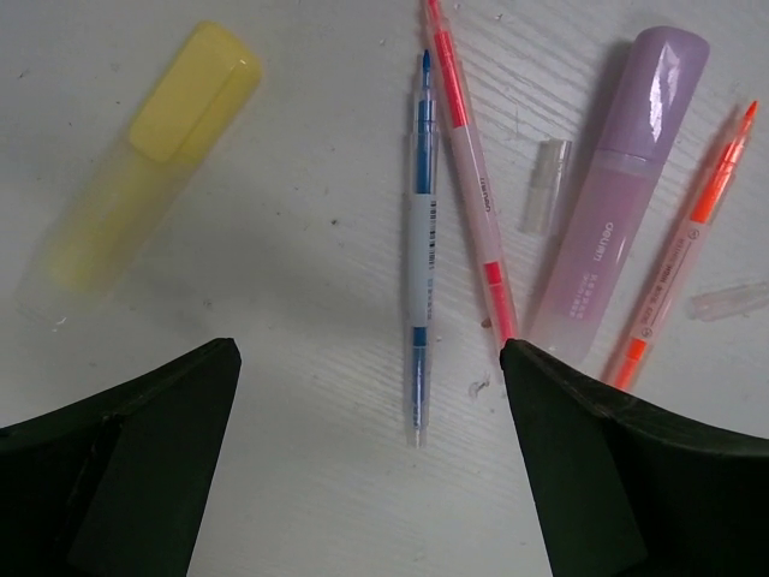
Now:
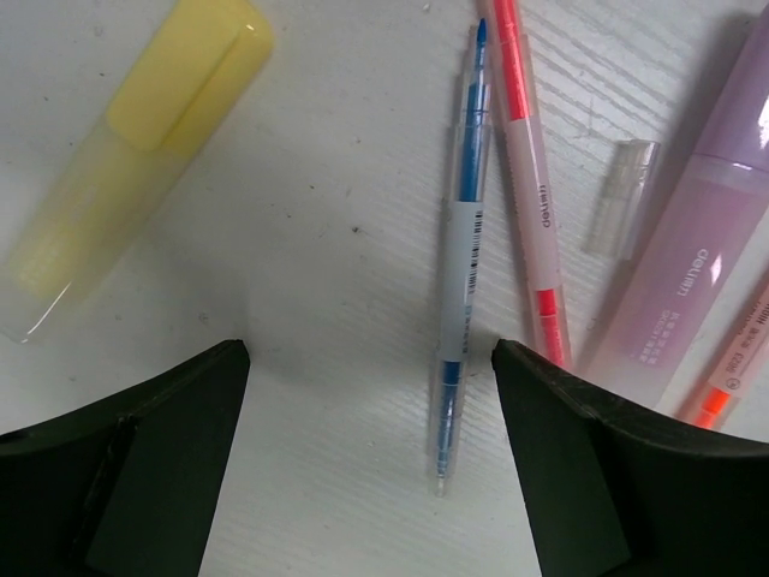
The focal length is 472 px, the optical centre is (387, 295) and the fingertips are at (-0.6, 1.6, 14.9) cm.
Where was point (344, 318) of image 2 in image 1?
[327, 296]
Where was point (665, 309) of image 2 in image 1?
[585, 272]
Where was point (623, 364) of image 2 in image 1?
[557, 321]
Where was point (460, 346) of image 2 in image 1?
[426, 314]
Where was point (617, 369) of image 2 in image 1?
[553, 326]
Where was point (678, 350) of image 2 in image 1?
[599, 306]
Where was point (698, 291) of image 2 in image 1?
[610, 256]
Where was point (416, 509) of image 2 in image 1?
[397, 462]
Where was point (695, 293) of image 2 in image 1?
[607, 258]
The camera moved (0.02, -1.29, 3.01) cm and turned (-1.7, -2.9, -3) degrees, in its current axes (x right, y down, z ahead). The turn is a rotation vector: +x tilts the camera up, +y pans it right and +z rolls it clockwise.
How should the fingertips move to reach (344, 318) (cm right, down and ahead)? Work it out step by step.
Same point in image 1: (327, 296)
Lens distortion: small
Without the rotation = (327, 296) rotated by (1.7, 2.9, 3) degrees = (352, 280)
Parallax in y = 280 - 318 = -38 px
Pixels from centre = 280 - 295 = -15 px
Depth = (focal length × move down - pixels from centre × move ahead) / parallax = (472 × (-1.29) - (-15) × 3.01) / (-38) = (-608.88 - (-45.15)) / (-38) = -563.73 / (-38) = 14.8 cm
Right of the camera = (x - centre x) × depth / focal length = (344 - 387) × 14.8 / 472 = -1.3 cm
Down from the camera = (y - centre y) × depth / focal length = (318 - 295) × 14.8 / 472 = 0.7 cm
From the fingertips = (right, down, depth) - fingertips = (-1.3, 0.7, 14.8) - (-0.6, 1.6, 14.9) = (-0.7, -0.9, -0.1) cm
Would the fingertips close on that exact spot? maybe
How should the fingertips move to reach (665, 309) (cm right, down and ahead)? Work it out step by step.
Same point in image 1: (585, 272)
Lens distortion: small
Without the rotation = (585, 272) rotated by (1.7, 2.9, 3) degrees = (615, 269)
Parallax in x = 615 - 665 = -50 px
Pixels from centre = 615 - 387 = 228 px
Depth = (focal length × move right - pixels from centre × move ahead) / parallax = (472 × 0.02 - 228 × 3.01) / (-50) = (9.44 - 686.28) / (-50) = -676.84 / (-50) = 13.5 cm
Right of the camera = (x - centre x) × depth / focal length = (665 - 387) × 13.5 / 472 = 8.0 cm
Down from the camera = (y - centre y) × depth / focal length = (309 - 295) × 13.5 / 472 = 0.4 cm
From the fingertips = (right, down, depth) - fingertips = (8.0, 0.4, 13.5) - (-0.6, 1.6, 14.9) = (8.6, -1.2, -1.4) cm
Would the fingertips close on that exact spot? no
